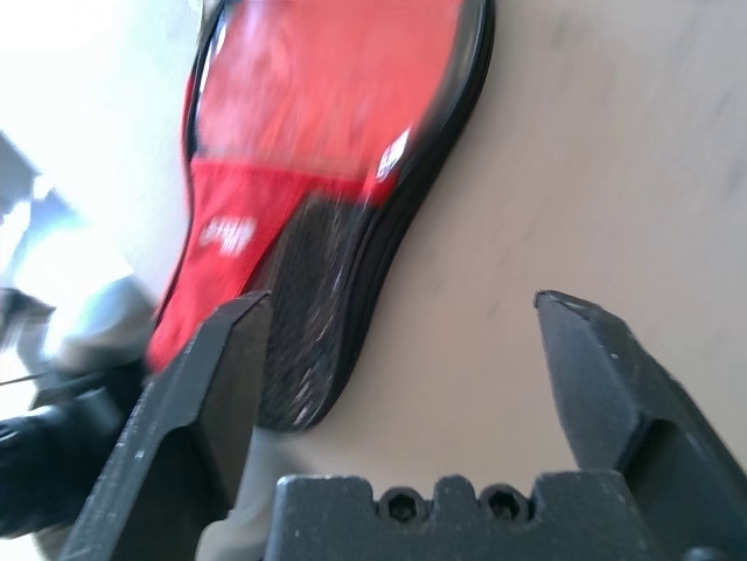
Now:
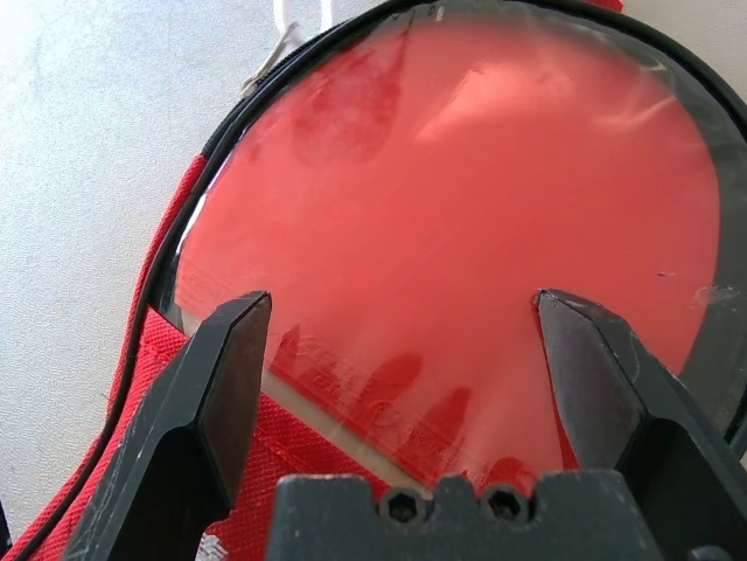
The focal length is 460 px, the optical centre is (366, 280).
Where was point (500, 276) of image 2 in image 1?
[383, 105]
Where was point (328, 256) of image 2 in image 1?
[292, 128]
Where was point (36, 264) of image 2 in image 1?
[137, 205]
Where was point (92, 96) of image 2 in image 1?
[138, 105]
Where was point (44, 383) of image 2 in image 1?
[162, 259]
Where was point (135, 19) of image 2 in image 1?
[149, 52]
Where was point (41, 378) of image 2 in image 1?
[159, 257]
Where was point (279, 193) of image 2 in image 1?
[259, 107]
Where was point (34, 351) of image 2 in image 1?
[151, 246]
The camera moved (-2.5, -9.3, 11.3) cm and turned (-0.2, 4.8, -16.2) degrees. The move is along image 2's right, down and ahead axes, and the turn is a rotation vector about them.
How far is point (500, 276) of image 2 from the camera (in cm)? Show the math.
Same point in image 1: (383, 105)
Lens distortion: small
Without the rotation = (383, 105) rotated by (0.2, -4.8, 16.2) degrees = (393, 110)
Disparity in y = 110 - 276 = -166 px
Pixels from centre = 110 - 280 = -170 px
Depth = (focal length × move down - pixels from centre × move ahead) / disparity = (460 × (-9.3) - (-170) × 11.3) / (-166) = (-4278 - (-1921)) / (-166) = -2357 / (-166) = 14.2 cm
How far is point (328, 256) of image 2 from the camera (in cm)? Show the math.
Same point in image 1: (292, 128)
Lens distortion: small
Without the rotation = (292, 128) rotated by (0.2, -4.8, 16.2) degrees = (299, 104)
Disparity in y = 104 - 256 = -152 px
Pixels from centre = 104 - 280 = -176 px
Depth = (focal length × move down - pixels from centre × move ahead) / disparity = (460 × (-9.3) - (-176) × 11.3) / (-152) = (-4278 - (-1988.8)) / (-152) = -2289.2 / (-152) = 15.1 cm
